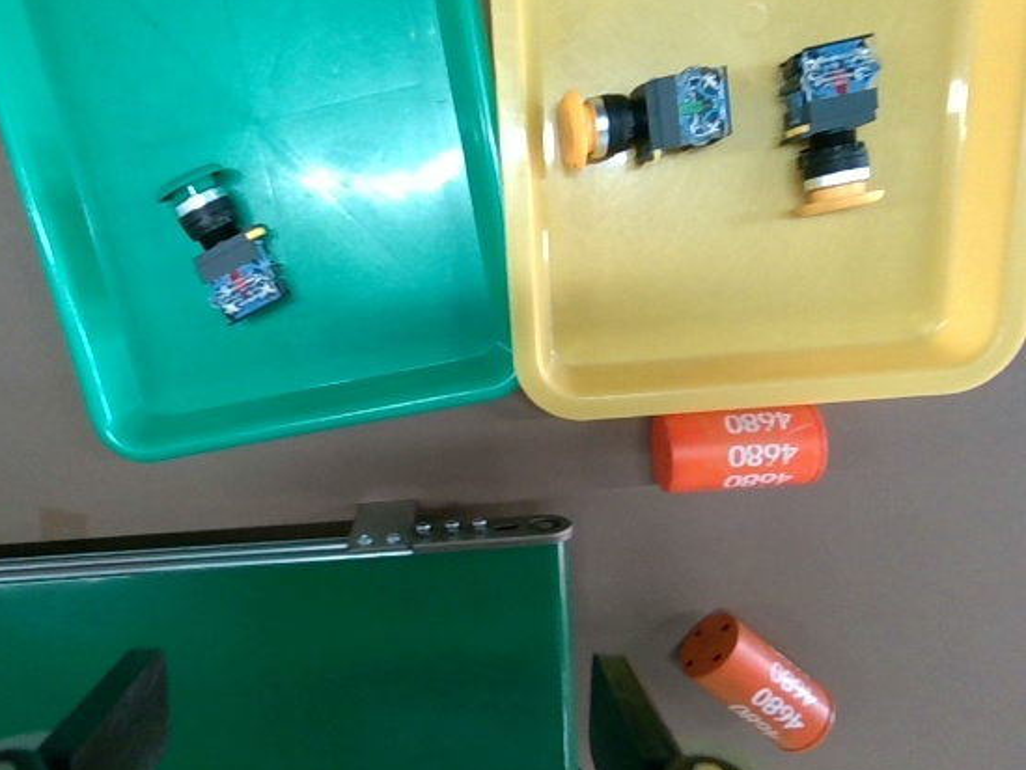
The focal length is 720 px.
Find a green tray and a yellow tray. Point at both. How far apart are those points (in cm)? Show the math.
Green tray: pixel (331, 81), depth ~ 37.7 cm
Yellow tray: pixel (676, 289), depth ~ 39.7 cm
Gap across the image ~ 21.6 cm
Depth gap = 39.7 - 37.7 = 2.0 cm
Total distance = sqrt(gap across the image**2 + depth gap**2) = sqrt(21.6**2 + 2.0**2) = 21.7 cm
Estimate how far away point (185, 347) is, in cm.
41.6
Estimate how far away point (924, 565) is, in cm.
43.0
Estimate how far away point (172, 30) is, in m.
0.37
